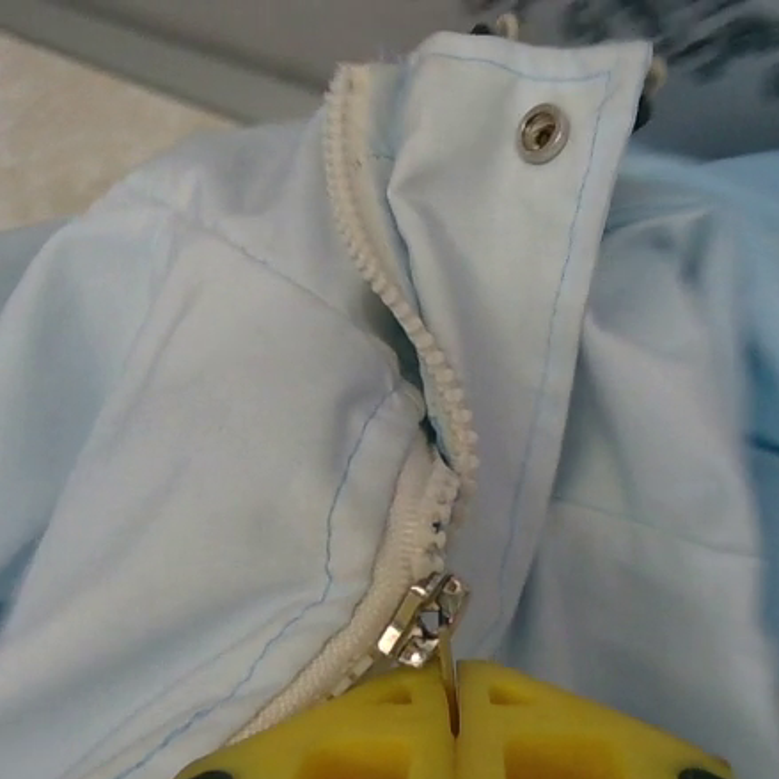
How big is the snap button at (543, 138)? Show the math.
Real size: about 1.0 cm
Edge pixels: (541, 164), (546, 104)
Size in pixels = sqrt((546 - 541)^2 + (164 - 104)^2) = 60 px
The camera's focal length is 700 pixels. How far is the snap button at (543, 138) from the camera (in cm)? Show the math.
Distance from the camera = focal length * real size / size in pixels = 700 * 1.0 / 60 = 11.7 cm
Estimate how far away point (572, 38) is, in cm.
20.3
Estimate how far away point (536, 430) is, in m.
0.125
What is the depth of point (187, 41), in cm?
29.3
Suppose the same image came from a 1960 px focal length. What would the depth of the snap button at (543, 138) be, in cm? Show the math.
Distance from the camera = focal length * real size / size in pixels = 1960 * 1.0 / 60 = 32.7 cm
